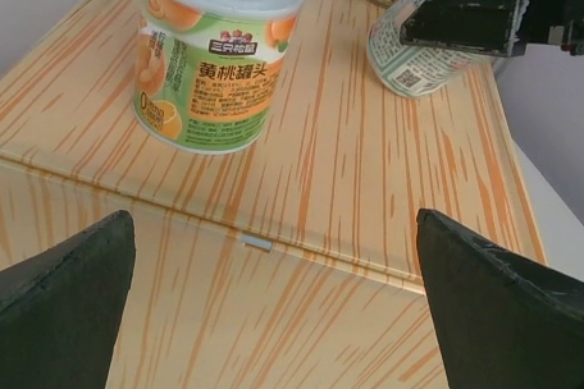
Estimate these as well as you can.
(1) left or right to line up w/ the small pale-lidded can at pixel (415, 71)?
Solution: Right
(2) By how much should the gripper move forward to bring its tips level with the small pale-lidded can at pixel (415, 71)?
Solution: 17.4 centimeters
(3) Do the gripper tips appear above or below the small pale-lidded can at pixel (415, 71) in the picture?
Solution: Below
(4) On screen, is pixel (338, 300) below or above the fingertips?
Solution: Below
